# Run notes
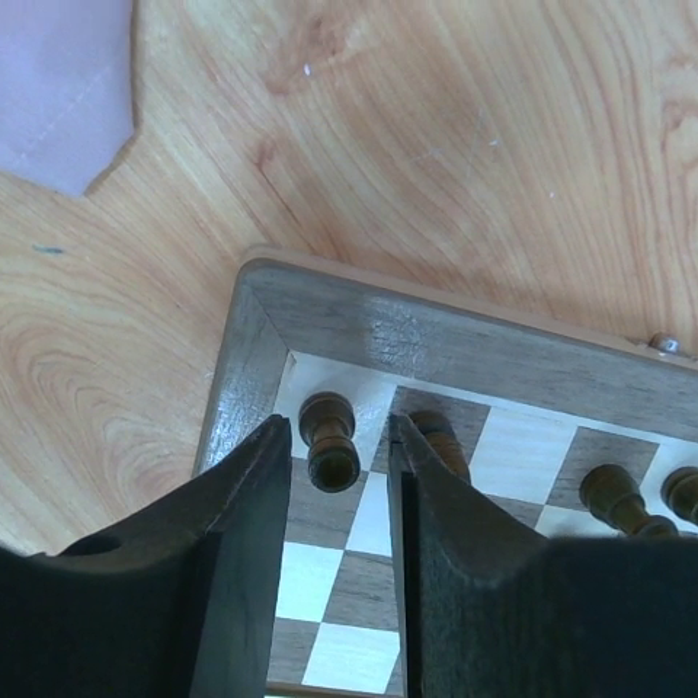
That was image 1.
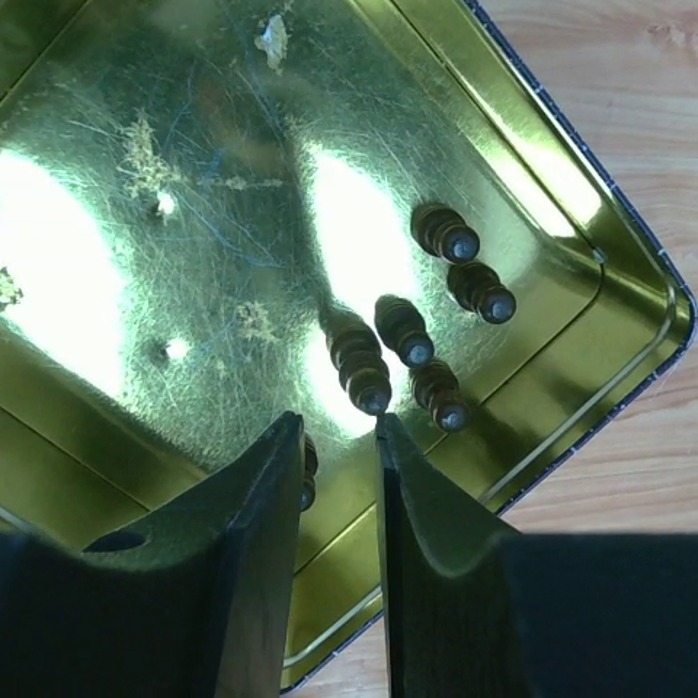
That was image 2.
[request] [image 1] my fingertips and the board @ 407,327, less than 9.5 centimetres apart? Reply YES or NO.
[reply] YES
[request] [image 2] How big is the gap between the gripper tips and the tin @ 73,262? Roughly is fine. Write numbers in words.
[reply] ten centimetres
